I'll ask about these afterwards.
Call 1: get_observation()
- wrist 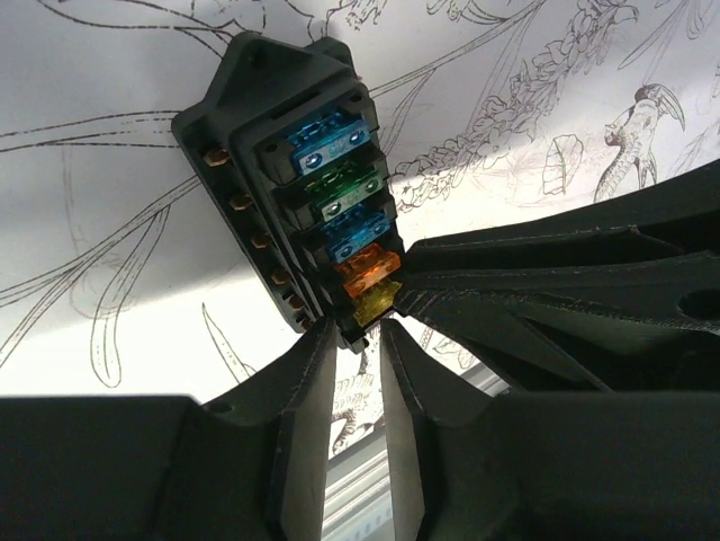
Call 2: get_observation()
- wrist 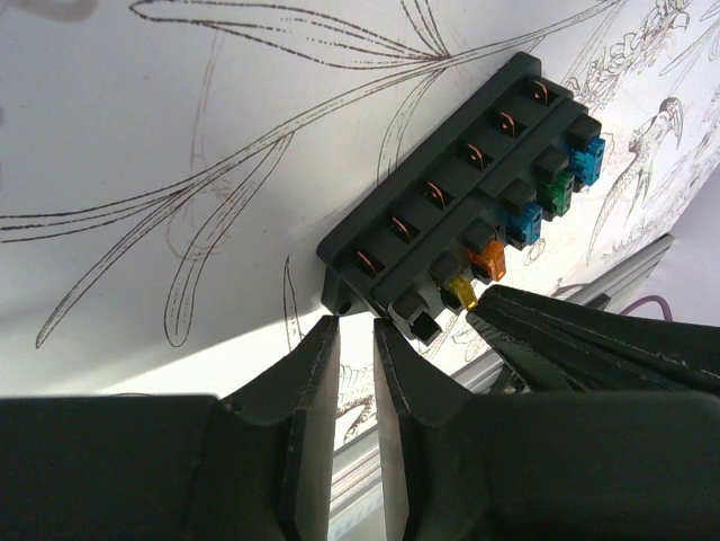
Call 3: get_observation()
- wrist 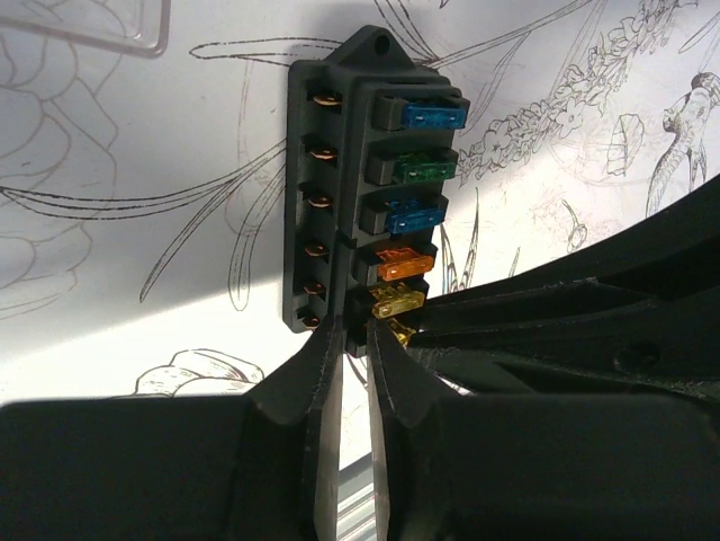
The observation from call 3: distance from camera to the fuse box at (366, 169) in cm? 12 cm
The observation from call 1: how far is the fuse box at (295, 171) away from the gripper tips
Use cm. 6 cm
